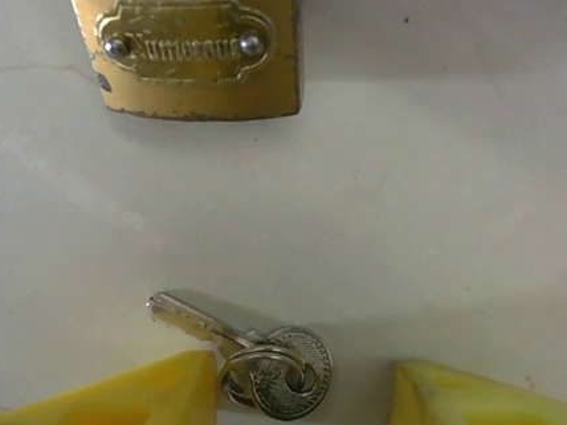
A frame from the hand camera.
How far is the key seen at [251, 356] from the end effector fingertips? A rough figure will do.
It's 1 centimeter.
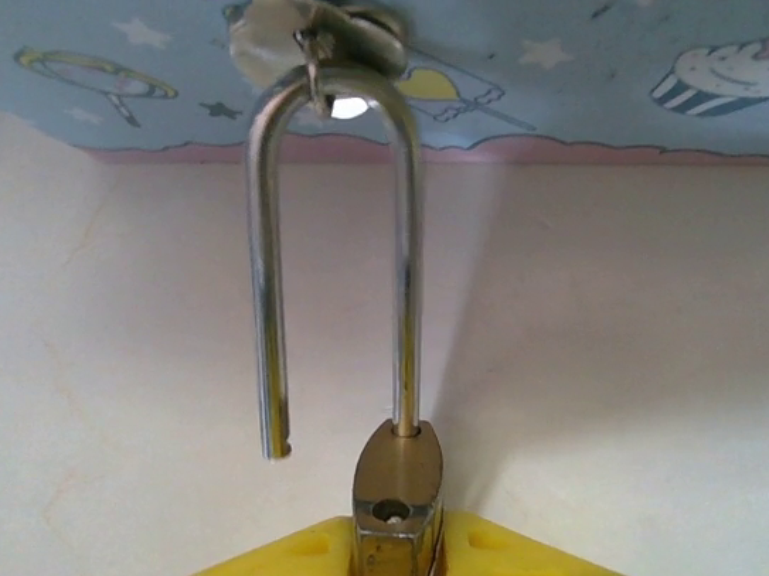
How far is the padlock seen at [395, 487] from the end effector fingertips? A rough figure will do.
It's 2 centimeters.
